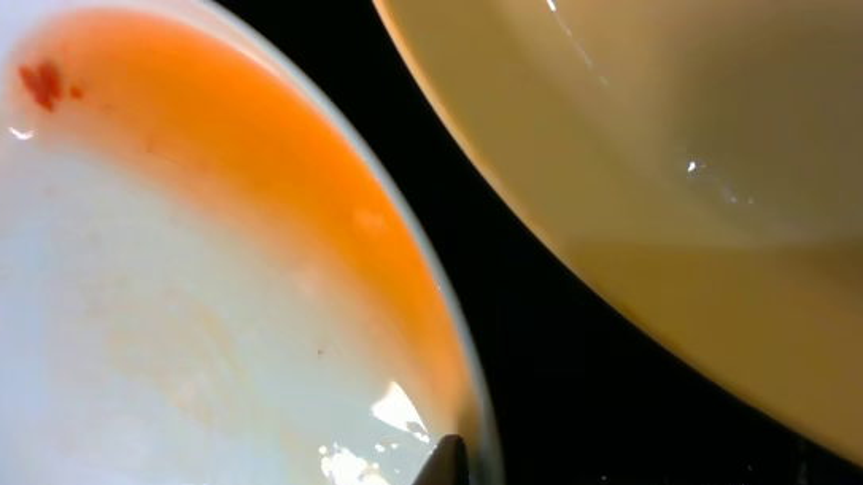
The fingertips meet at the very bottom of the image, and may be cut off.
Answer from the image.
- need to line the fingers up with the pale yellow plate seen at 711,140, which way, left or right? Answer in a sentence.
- The side of the gripper that the pale yellow plate seen at 711,140 is on is the right.
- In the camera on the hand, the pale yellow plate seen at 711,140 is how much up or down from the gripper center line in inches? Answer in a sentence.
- The up/down offset of the pale yellow plate seen at 711,140 from the tool axis, in the tool frame, is 2.4 inches up.
